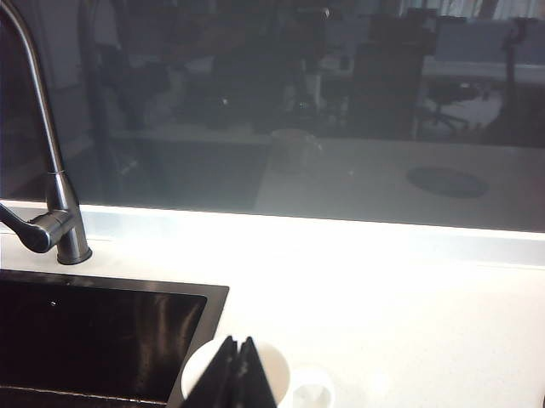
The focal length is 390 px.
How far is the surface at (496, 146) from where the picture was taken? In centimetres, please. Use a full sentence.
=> Along the camera's viewing axis, the surface at (496, 146) is 56.3 centimetres out.
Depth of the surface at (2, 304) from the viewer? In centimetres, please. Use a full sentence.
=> The surface at (2, 304) sits 49.9 centimetres from the camera.
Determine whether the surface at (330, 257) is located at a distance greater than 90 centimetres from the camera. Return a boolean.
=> False
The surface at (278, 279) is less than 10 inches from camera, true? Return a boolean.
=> False
